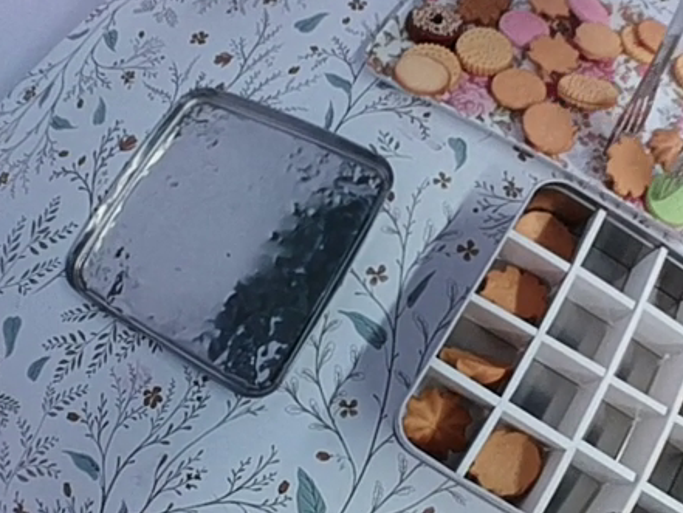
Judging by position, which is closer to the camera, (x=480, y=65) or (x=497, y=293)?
(x=497, y=293)

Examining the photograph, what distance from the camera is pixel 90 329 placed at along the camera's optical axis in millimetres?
341

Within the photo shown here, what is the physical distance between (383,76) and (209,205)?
0.545 ft

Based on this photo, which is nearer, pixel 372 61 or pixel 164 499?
pixel 164 499

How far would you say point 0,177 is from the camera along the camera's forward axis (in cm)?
39.8

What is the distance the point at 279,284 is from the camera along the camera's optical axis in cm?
34.0

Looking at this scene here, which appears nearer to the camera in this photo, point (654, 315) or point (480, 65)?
point (654, 315)

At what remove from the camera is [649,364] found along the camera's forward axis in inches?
11.76

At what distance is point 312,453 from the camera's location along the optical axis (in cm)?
30.2

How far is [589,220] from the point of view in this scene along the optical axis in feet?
0.998

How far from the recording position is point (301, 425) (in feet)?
1.012

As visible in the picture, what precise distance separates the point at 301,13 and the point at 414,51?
0.380 ft

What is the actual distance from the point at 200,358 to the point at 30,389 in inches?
5.41

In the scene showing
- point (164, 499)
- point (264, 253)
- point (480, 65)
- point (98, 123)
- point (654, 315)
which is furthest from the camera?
point (98, 123)

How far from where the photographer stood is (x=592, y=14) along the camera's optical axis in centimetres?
39.4

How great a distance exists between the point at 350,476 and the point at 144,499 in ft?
0.439

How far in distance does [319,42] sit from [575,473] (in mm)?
375

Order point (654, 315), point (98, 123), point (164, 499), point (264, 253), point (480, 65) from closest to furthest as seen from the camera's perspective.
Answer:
point (654, 315)
point (164, 499)
point (264, 253)
point (480, 65)
point (98, 123)

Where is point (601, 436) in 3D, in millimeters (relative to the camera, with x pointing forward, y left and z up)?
(287, -161, -111)

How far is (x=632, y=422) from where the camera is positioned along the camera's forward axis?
0.939 ft

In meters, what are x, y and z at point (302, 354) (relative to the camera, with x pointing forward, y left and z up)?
(0.325, 0.024, -0.061)

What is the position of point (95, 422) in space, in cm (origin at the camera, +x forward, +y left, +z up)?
(31.7, 16.7, -10.8)

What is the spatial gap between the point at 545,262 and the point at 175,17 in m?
0.388
